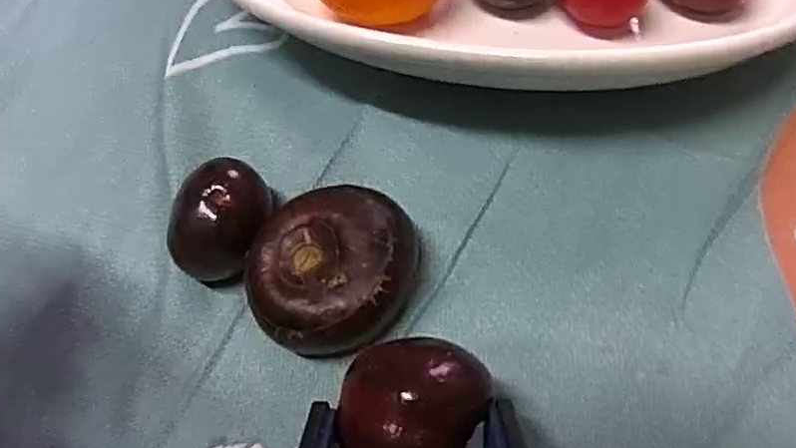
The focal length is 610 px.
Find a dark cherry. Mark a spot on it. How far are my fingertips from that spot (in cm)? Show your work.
Where the fingertips would meet: at (420, 434), depth ≈ 12.9 cm
Dark cherry: at (414, 417), depth ≈ 10.7 cm
Forward = object depth - fingertip depth = 10.7 - 12.9 = -2.2 cm
Right of the fingertips ≈ -0.1 cm
Down from the fingertips ≈ -0.9 cm
Distance = sqrt(forward^2 + right^2 + down^2) = sqrt((-2.2)^2 + (-0.1)^2 + (-0.9)^2) = 2.4 cm
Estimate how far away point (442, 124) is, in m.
0.174
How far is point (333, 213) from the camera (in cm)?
14.5
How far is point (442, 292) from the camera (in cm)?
15.1
